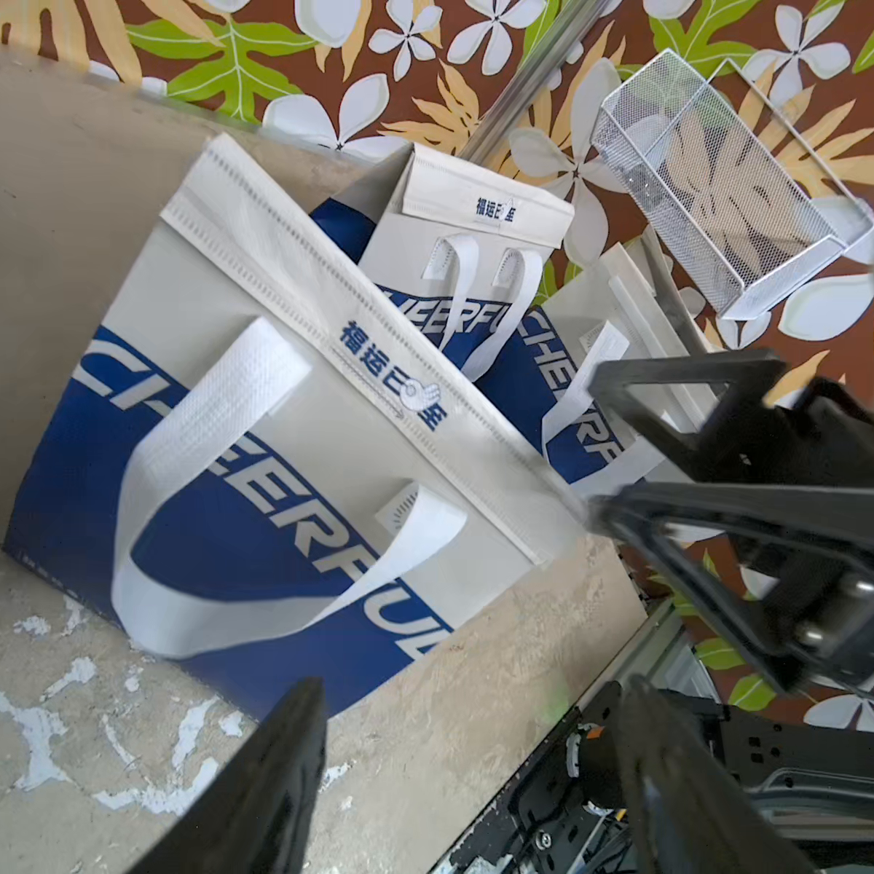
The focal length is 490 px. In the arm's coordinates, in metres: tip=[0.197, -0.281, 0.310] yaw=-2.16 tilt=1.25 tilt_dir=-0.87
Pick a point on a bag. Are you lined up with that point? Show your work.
Bag: at (281, 496)
Where the gripper would land if lowered vertically: (140, 802)
Offset right in the picture ≈ -0.019 m, after correcting for the viewing angle (in raw pixels, the point is right of the landing spot)
Offset up in the picture ≈ 0.088 m
Picture right, in the arm's axes = (cos(yaw), sin(yaw)) = (cos(-2.16), sin(-2.16)) = (-0.556, -0.831)
Picture up, in the arm's axes = (-sin(yaw), cos(yaw)) = (0.831, -0.556)
Move = offset right · picture right + offset up · picture up = -0.019 · (-0.556, -0.831) + 0.088 · (0.831, -0.556) = (0.084, -0.033) m
Goal = tip + move = (0.197, -0.281) + (0.084, -0.033) = (0.281, -0.314) m
Length of the move = √(0.084² + (-0.033)²) = 0.090 m
Lined up (within 0.02 m)? 0.090 ≥ 0.02, so no
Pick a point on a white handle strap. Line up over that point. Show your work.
White handle strap: at (534, 262)
Where the gripper would land if lowered vertically: (140, 802)
Offset right in the picture ≈ 0.115 m
Offset up in the picture ≈ 0.328 m
Picture right, in the arm's axes = (cos(yaw), sin(yaw)) = (cos(-2.16), sin(-2.16)) = (-0.556, -0.831)
Picture up, in the arm's axes = (-sin(yaw), cos(yaw)) = (0.831, -0.556)
Move = offset right · picture right + offset up · picture up = 0.115 · (-0.556, -0.831) + 0.328 · (0.831, -0.556) = (0.209, -0.278) m
Goal = tip + move = (0.197, -0.281) + (0.209, -0.278) = (0.406, -0.559) m
Length of the move = √(0.209² + (-0.278)²) = 0.348 m
Lined up before the move (within 0.02 m)? 0.348 ≥ 0.02, so no
